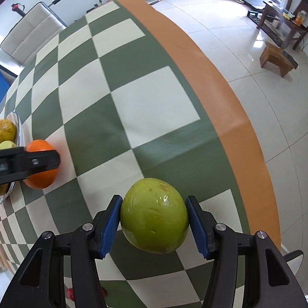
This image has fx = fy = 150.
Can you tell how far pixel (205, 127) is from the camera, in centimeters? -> 13.4cm
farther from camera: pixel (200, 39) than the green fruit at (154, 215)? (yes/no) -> Yes
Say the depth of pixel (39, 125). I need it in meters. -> 0.179m
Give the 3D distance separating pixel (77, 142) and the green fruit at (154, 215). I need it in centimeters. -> 13.0cm
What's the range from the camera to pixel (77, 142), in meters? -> 0.160m
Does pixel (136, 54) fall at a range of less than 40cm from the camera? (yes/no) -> Yes
